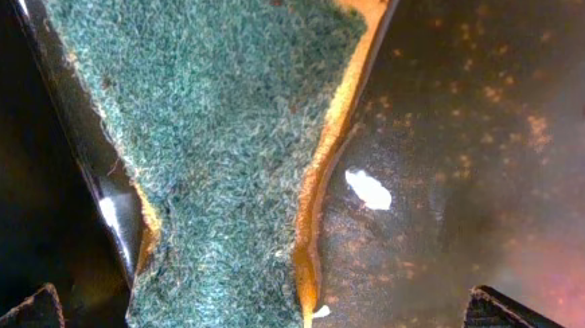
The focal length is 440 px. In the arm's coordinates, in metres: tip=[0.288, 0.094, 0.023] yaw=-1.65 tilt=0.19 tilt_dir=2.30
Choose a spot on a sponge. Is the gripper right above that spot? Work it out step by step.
Sponge: at (217, 51)
Spot straight below the gripper: (261, 294)
Gap right in the image ≈ -0.007 m
Gap up in the image ≈ 0.056 m
Image right, in the arm's axes = (cos(yaw), sin(yaw)) = (cos(-1.65), sin(-1.65)) = (-0.079, -0.997)
Image up, in the arm's axes = (-sin(yaw), cos(yaw)) = (0.997, -0.079)
Move = gap right × image right + gap up × image up = -0.007 × (-0.079, -0.997) + 0.056 × (0.997, -0.079) = (0.056, 0.003) m
Goal = tip + move = (0.288, 0.094) + (0.056, 0.003) = (0.344, 0.097) m
Length of the move = √(0.056² + 0.003²) = 0.056 m
Lined up (within 0.02 m)? 0.056 ≥ 0.02, so no
